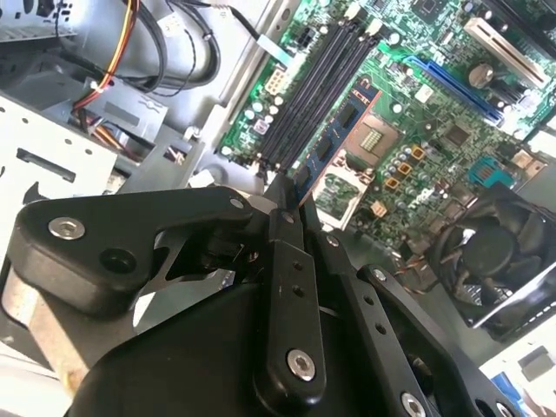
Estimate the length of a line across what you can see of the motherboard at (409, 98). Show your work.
Physical span: about 24.7 cm
Edges: (288, 28), (526, 166)
Apparent span = sqrt((526 - 288)^2 + (166 - 28)^2) = 275 px
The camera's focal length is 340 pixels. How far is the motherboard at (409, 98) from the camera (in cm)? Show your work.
Distance from the camera = focal length * physical span / apparent span = 340 * 24.7 / 275 = 30.5 cm
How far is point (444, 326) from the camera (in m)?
0.300
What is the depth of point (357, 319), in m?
0.081
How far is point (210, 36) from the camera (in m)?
0.280
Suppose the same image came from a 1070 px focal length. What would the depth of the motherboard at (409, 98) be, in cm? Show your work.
Distance from the camera = focal length * physical span / apparent span = 1070 * 24.7 / 275 = 96.1 cm
